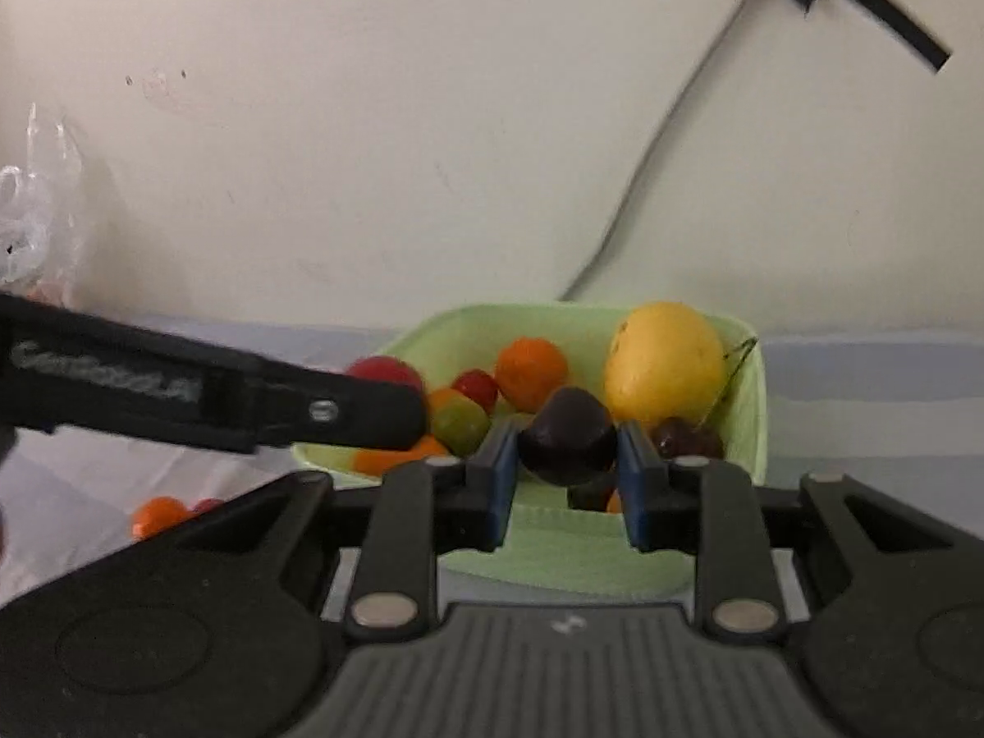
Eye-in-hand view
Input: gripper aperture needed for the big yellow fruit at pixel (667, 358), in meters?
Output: 0.053
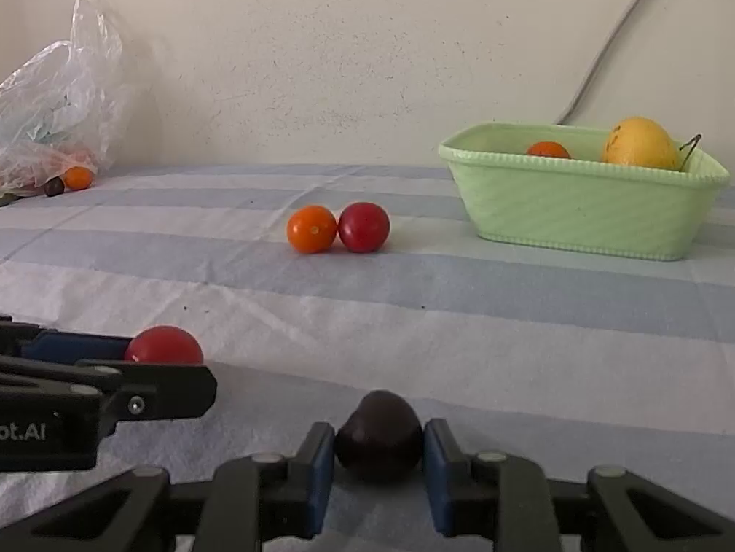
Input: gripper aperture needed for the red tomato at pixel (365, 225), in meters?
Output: 0.028
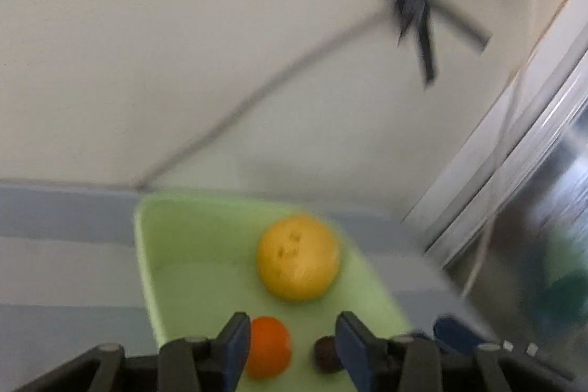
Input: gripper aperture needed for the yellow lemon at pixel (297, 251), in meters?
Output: 0.060
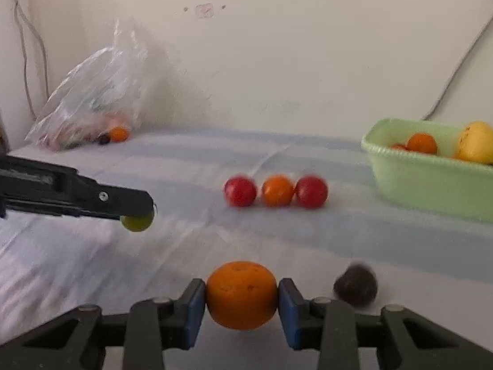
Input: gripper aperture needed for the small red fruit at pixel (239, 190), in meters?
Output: 0.029
